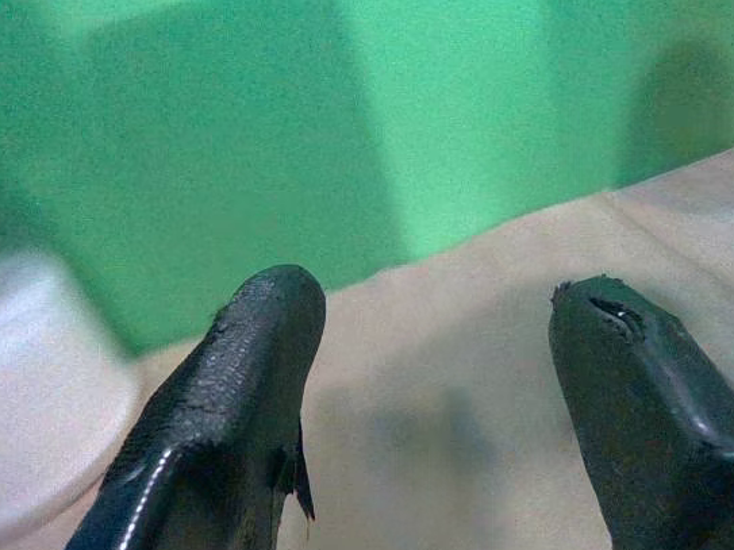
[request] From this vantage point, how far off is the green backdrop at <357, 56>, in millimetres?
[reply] The camera is 285 mm from the green backdrop at <357, 56>.
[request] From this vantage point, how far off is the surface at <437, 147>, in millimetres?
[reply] The camera is 322 mm from the surface at <437, 147>.
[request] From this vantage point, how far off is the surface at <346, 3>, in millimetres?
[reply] The camera is 270 mm from the surface at <346, 3>.
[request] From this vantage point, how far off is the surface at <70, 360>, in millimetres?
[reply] The camera is 275 mm from the surface at <70, 360>.
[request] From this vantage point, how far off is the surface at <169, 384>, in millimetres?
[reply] The camera is 68 mm from the surface at <169, 384>.
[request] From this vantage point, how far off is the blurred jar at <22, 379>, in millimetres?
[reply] The camera is 251 mm from the blurred jar at <22, 379>.
